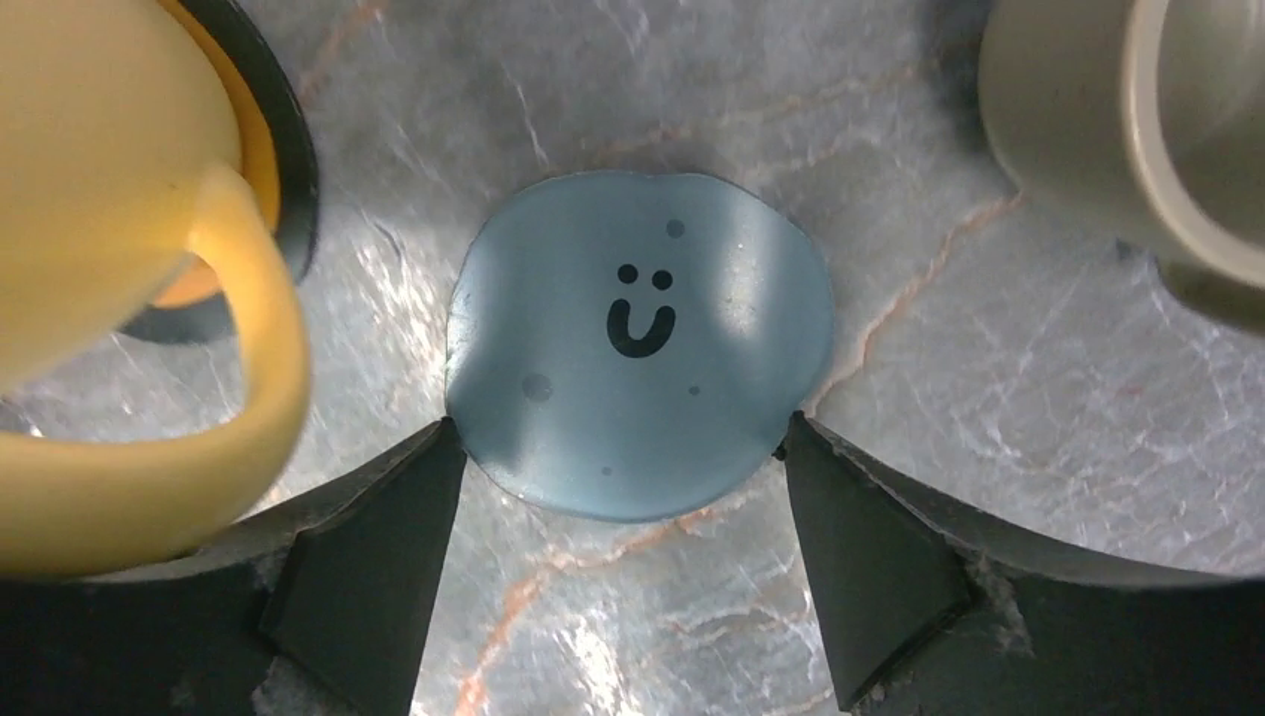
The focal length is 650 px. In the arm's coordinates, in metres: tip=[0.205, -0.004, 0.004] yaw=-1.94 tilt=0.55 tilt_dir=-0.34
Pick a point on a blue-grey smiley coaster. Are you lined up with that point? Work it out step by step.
Blue-grey smiley coaster: pixel (639, 340)
Where the gripper would land: (622, 432)
Offset right in the image ≈ 0.003 m
Offset up in the image ≈ 0.025 m
Image right, in the arm's axes = (cos(yaw), sin(yaw)) = (cos(-1.94), sin(-1.94)) = (-0.361, -0.933)
Image up, in the arm's axes = (-sin(yaw), cos(yaw)) = (0.933, -0.361)
Move = offset right × image right + offset up × image up = 0.003 × (-0.361, -0.933) + 0.025 × (0.933, -0.361) = (0.022, -0.012) m
Goal = tip + move = (0.205, -0.004) + (0.022, -0.012) = (0.227, -0.016) m
Length of the move = √(0.022² + (-0.012)²) = 0.025 m
Lined up (within 0.02 m)? 0.025 ≥ 0.02, so no
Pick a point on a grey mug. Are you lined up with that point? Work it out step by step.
Grey mug: pixel (1135, 121)
Where the gripper would land: (622, 432)
Offset right in the image ≈ 0.065 m
Offset up in the image ≈ 0.068 m
Image right, in the arm's axes = (cos(yaw), sin(yaw)) = (cos(-1.94), sin(-1.94)) = (-0.361, -0.933)
Image up, in the arm's axes = (-sin(yaw), cos(yaw)) = (0.933, -0.361)
Move = offset right × image right + offset up × image up = 0.065 × (-0.361, -0.933) + 0.068 × (0.933, -0.361) = (0.040, -0.085) m
Goal = tip + move = (0.205, -0.004) + (0.040, -0.085) = (0.245, -0.089) m
Length of the move = √(0.040² + (-0.085)²) = 0.094 m
Lined up (within 0.02 m)? 0.094 ≥ 0.02, so no
